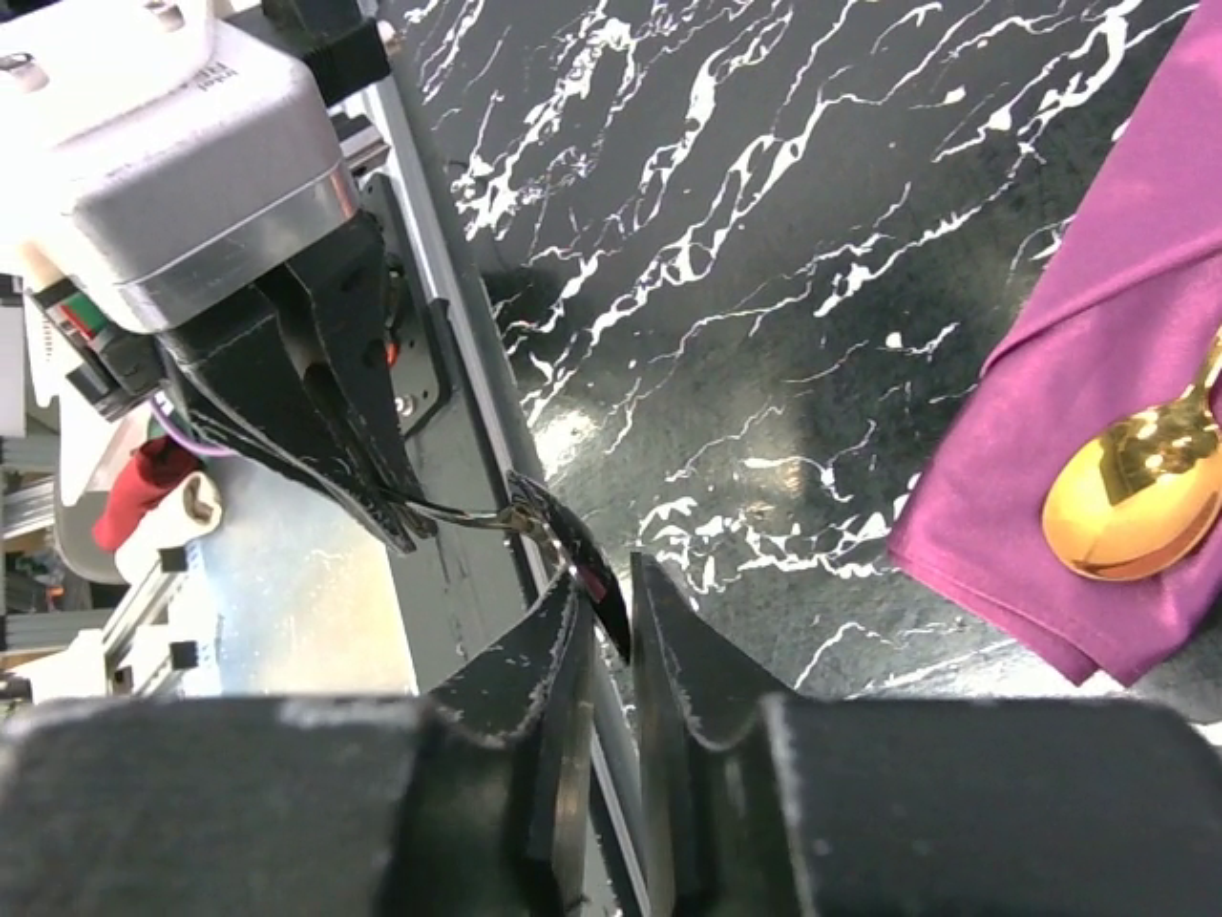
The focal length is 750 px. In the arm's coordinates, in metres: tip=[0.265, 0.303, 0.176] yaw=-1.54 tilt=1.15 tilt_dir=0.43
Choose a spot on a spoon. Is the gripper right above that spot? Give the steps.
Spoon: pixel (1135, 501)
Going straight down, the gripper lands at: (887, 561)
Error right in the picture ≈ 0.073 m
Error up in the picture ≈ 0.016 m
Picture right, in the arm's axes = (cos(yaw), sin(yaw)) = (cos(-1.54), sin(-1.54)) = (0.031, -1.000)
Picture up, in the arm's axes = (-sin(yaw), cos(yaw)) = (1.000, 0.031)
Move = error right × picture right + error up × picture up = 0.073 × (0.031, -1.000) + 0.016 × (1.000, 0.031) = (0.018, -0.073) m
Goal = tip + move = (0.265, 0.303) + (0.018, -0.073) = (0.283, 0.230) m
Distance to move = √(0.018² + (-0.073)²) = 0.075 m
Lined up (within 0.02 m)? 0.075 ≥ 0.02, so no
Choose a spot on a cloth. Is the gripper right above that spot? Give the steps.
Cloth: pixel (1117, 323)
Going straight down, the gripper lands at: (887, 561)
Error right in the picture ≈ 0.071 m
Error up in the picture ≈ 0.069 m
Picture right, in the arm's axes = (cos(yaw), sin(yaw)) = (cos(-1.54), sin(-1.54)) = (0.031, -1.000)
Picture up, in the arm's axes = (-sin(yaw), cos(yaw)) = (1.000, 0.031)
Move = error right × picture right + error up × picture up = 0.071 × (0.031, -1.000) + 0.069 × (1.000, 0.031) = (0.071, -0.069) m
Goal = tip + move = (0.265, 0.303) + (0.071, -0.069) = (0.336, 0.234) m
Distance to move = √(0.071² + (-0.069)²) = 0.099 m
Lined up (within 0.02 m)? 0.099 ≥ 0.02, so no
